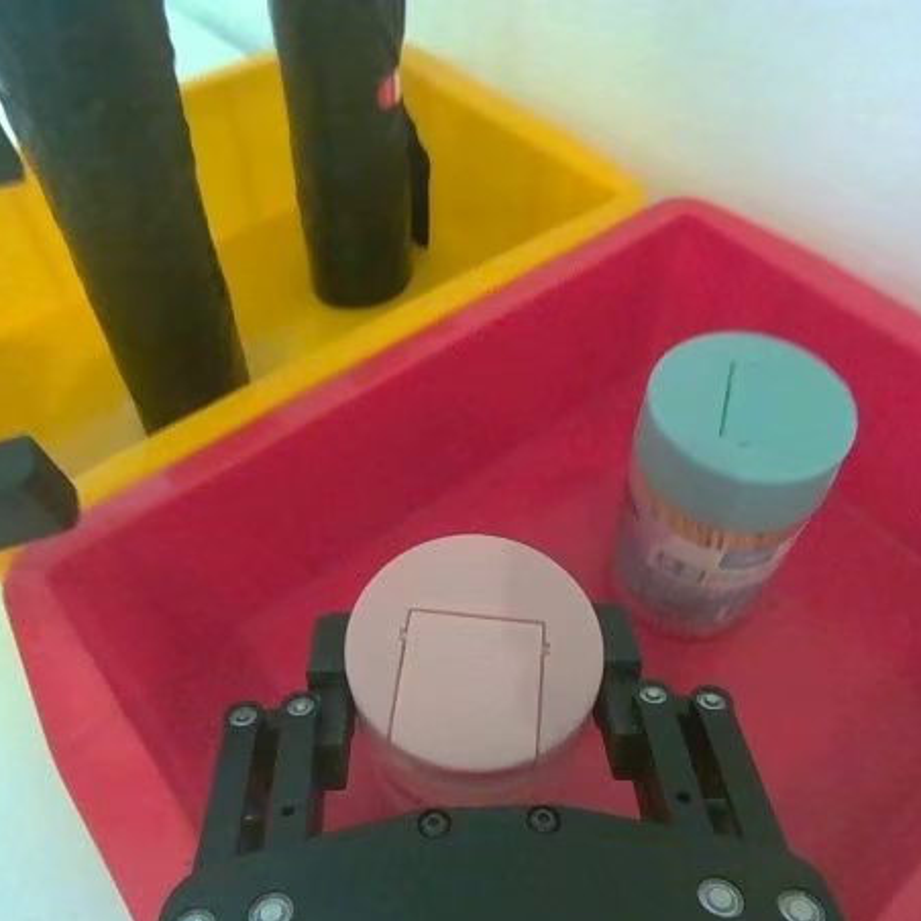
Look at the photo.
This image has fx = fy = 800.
How far is the pink-lidded jar from where the picture was taken? Tell me briefly. Answer: 15.3 cm from the camera.
Quick one: is the pink-lidded jar under 2 cm wide? Answer: No.
